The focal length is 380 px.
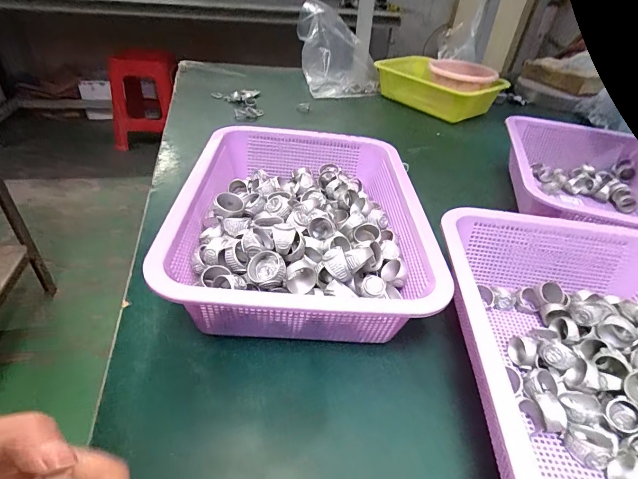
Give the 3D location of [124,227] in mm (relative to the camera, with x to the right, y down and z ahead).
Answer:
(-745, -46, 1453)

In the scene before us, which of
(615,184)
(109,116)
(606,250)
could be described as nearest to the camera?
(606,250)

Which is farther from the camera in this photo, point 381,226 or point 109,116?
point 109,116

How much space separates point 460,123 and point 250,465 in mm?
753

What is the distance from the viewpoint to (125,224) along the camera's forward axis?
4.803 ft

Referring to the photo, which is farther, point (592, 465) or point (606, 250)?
point (606, 250)

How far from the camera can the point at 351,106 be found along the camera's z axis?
2.711 feet

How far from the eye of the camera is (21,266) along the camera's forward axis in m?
1.039

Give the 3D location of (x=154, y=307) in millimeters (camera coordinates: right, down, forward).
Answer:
(-148, 61, 342)

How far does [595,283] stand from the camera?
383 mm

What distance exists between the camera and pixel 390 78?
2.956 feet

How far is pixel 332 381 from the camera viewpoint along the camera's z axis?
11.88 inches

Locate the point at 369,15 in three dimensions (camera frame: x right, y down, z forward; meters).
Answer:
(0.124, -0.550, 0.933)

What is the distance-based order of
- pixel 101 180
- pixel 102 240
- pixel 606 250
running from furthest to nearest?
pixel 101 180 → pixel 102 240 → pixel 606 250

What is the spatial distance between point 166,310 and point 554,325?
354mm

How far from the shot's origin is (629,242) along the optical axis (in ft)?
1.192

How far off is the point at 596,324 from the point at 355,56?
858 mm

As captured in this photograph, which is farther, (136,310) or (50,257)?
(50,257)

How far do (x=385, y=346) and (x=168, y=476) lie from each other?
18.4cm

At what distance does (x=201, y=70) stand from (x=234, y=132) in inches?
19.86

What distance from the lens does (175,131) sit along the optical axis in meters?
0.639

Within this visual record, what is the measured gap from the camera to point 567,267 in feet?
1.263

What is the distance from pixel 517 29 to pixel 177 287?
8.620 feet
